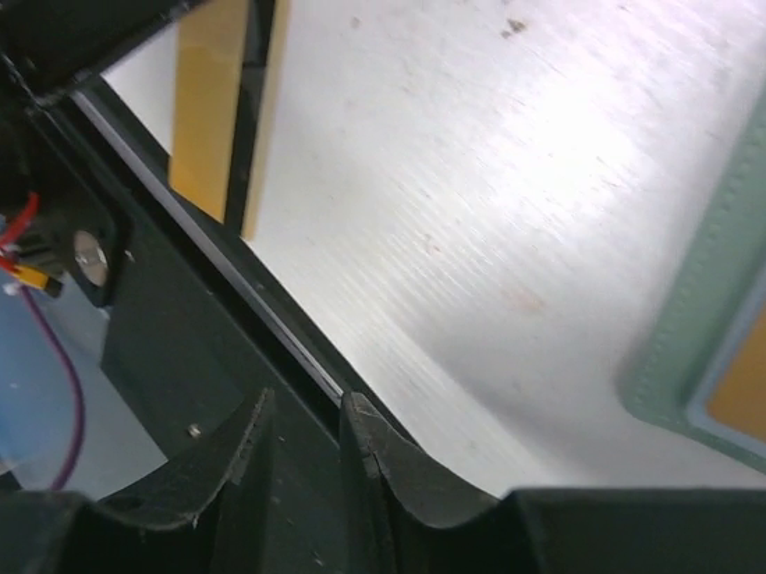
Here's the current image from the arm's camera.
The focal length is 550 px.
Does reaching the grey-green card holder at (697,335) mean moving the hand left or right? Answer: right
